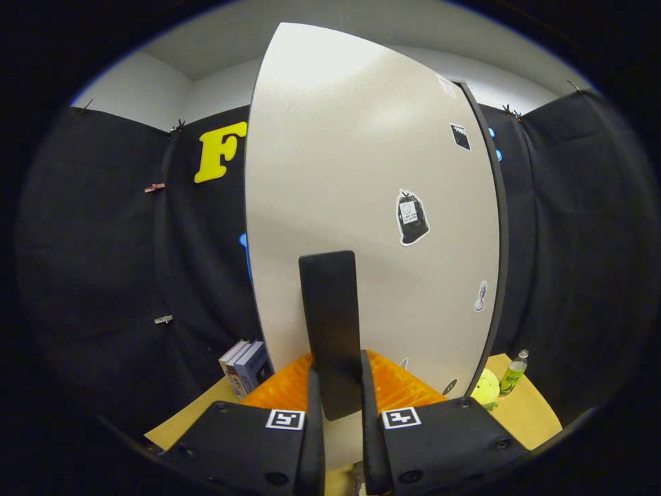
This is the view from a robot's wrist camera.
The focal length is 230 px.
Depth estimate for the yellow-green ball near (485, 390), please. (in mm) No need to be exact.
305 mm

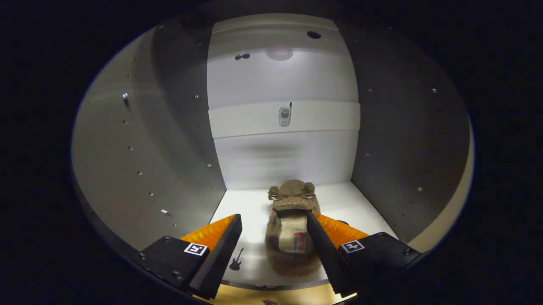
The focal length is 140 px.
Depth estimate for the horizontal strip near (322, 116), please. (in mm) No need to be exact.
279 mm

